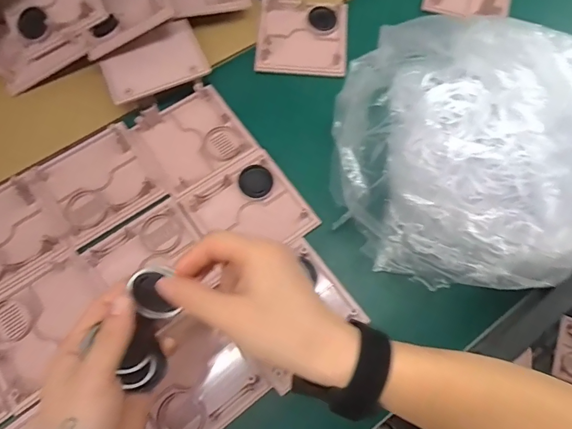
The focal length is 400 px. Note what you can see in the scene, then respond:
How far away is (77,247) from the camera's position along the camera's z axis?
42.5 cm

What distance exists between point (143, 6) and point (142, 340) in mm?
362

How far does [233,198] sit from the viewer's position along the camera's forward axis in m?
0.433

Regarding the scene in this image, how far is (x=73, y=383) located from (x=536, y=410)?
0.276 metres

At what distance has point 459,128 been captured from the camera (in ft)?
1.049

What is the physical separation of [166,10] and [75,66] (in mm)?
135

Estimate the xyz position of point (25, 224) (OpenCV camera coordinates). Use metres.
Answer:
(-0.269, 0.011, 0.435)

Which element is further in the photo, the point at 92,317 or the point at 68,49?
the point at 68,49

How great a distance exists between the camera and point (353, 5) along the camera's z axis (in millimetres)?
518

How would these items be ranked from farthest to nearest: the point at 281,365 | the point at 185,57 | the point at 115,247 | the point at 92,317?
the point at 185,57, the point at 115,247, the point at 92,317, the point at 281,365

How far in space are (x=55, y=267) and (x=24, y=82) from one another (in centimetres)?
23.2

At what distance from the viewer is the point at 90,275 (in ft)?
1.345

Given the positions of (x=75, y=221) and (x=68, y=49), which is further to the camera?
(x=68, y=49)

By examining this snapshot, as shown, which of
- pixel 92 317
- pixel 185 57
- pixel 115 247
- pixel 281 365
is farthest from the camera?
pixel 185 57

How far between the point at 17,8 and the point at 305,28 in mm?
336

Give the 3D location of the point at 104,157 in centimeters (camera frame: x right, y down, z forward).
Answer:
(-19.8, -6.2, 45.5)

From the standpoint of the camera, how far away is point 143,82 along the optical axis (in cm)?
46.8

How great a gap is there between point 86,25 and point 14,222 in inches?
9.23

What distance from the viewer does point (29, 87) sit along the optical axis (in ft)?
1.621

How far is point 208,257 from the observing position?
0.274 meters

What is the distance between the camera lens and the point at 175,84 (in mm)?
467

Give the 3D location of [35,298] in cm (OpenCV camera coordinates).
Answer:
(-24.2, 8.2, 40.6)
